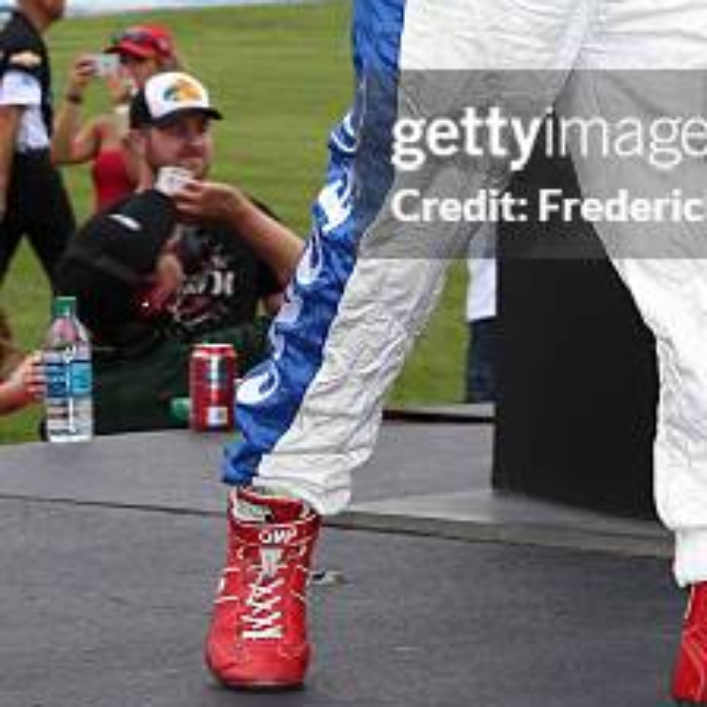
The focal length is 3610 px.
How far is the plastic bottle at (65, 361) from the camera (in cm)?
789.5
